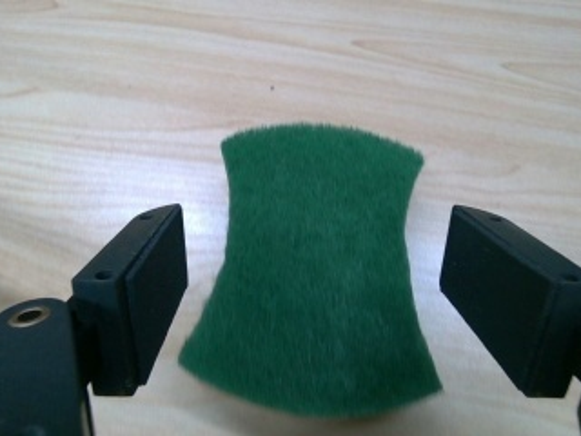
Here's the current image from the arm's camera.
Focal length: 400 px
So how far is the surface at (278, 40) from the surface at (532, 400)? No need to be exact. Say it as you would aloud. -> One hundred ninety-five millimetres
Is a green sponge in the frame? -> Yes
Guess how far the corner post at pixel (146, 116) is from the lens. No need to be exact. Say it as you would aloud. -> No corner post in view
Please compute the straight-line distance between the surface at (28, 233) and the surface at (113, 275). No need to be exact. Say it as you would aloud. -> One hundred twenty millimetres
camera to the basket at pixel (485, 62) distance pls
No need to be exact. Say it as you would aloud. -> Not in the image
